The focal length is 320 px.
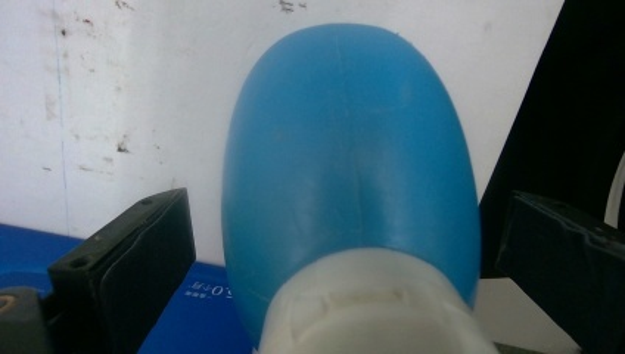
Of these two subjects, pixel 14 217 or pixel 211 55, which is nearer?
pixel 211 55

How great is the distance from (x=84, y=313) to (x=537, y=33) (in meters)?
0.253

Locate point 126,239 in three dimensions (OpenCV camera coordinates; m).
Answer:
(-0.040, 0.013, 0.069)

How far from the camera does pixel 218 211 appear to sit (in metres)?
0.234

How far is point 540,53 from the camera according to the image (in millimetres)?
199

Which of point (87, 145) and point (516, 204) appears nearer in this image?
point (516, 204)

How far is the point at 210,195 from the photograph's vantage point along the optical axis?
23.0cm

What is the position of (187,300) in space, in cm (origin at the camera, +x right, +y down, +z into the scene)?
(-8.2, 8.1, 20.9)

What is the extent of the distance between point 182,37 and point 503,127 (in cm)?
21.6

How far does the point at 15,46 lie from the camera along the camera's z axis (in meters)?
0.197

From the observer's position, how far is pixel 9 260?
8.11 inches

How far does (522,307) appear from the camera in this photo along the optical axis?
1.030 meters

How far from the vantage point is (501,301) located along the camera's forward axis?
1022mm

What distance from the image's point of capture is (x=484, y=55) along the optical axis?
0.654 feet

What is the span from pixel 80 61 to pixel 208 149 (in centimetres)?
9.5

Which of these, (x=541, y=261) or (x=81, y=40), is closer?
(x=541, y=261)
